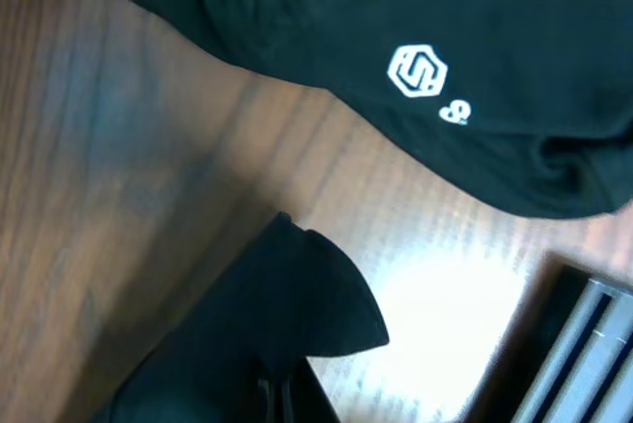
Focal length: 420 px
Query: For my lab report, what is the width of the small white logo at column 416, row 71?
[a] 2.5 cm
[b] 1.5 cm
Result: a
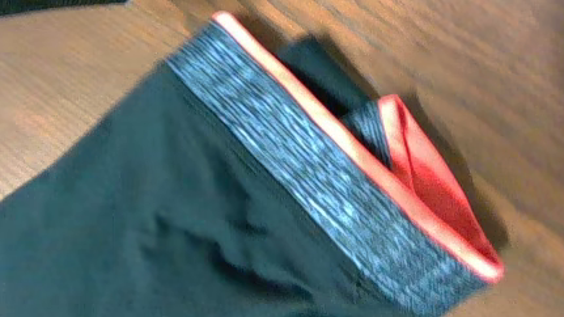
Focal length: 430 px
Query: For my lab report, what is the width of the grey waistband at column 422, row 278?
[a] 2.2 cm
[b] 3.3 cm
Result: b
